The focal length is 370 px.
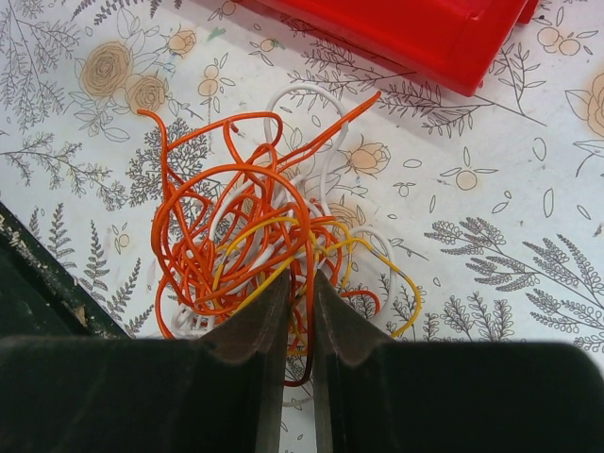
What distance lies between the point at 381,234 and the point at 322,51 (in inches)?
4.14

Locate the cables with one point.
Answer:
(255, 236)

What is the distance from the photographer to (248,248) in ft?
0.484

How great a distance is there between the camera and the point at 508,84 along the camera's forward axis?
0.171 m

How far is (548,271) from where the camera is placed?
0.509 ft

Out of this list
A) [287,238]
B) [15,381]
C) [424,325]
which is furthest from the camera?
[424,325]

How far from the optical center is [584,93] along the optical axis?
0.532ft

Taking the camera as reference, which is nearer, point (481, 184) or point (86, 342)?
point (86, 342)

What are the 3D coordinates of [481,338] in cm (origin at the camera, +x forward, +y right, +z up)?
(15.8, 7.7, -4.6)

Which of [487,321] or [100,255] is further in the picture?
[100,255]

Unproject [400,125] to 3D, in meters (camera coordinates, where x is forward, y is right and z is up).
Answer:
(0.182, 0.048, 0.051)

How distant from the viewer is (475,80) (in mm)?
144

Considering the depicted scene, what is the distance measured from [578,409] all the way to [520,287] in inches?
5.73

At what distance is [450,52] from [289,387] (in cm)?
16.2

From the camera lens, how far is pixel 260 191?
0.514 ft

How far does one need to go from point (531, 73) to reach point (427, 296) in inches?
4.48

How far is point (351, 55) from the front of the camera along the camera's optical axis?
0.639ft

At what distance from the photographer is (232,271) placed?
0.145 meters
